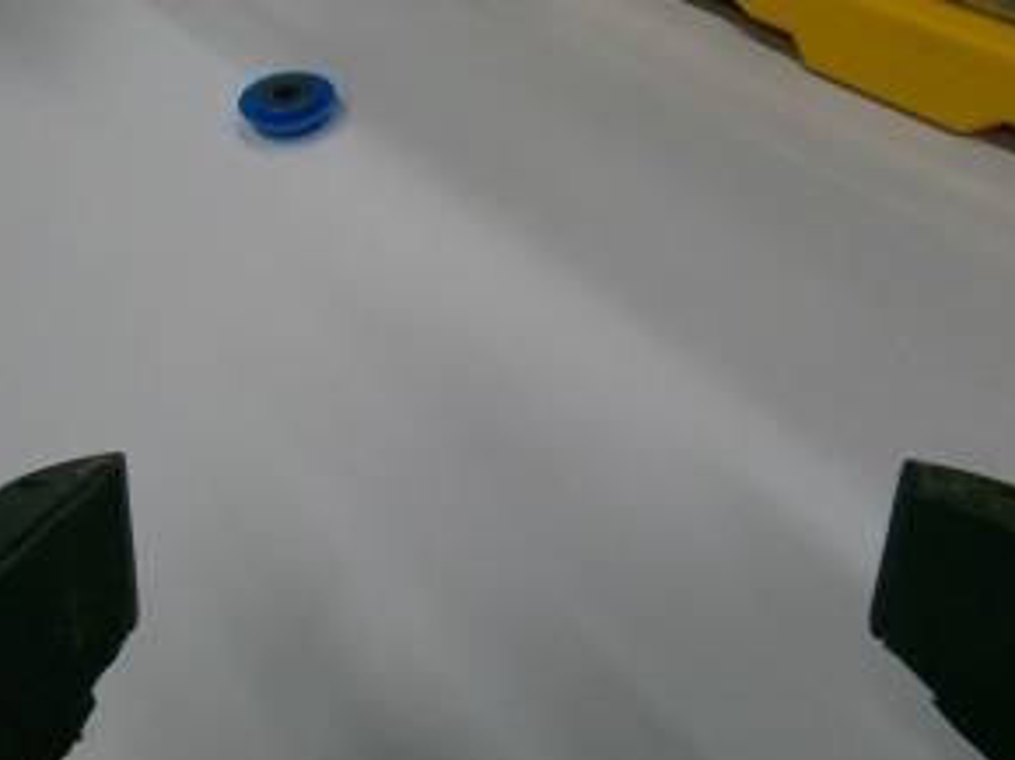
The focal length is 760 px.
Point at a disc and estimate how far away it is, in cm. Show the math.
Pixel: (288, 99)
Edge pixels: (239, 105), (334, 105)
Size in pixels = 334 - 239 = 95 px
Real size: about 2.9 cm
Distance = focal length * real size / size in pixels = 760 * 2.9 / 95 = 23.2 cm
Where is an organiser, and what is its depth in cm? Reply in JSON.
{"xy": [981, 68], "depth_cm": 20.0}
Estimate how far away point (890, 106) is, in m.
0.223
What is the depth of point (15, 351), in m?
0.185
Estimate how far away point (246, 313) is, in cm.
18.7
